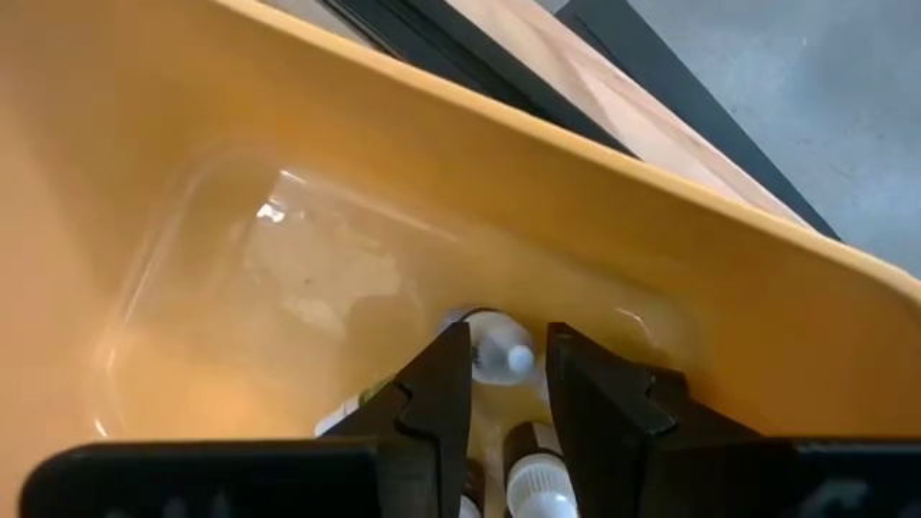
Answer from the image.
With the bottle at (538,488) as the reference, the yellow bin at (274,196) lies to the left in the picture.
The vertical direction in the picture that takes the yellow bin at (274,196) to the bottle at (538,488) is down.
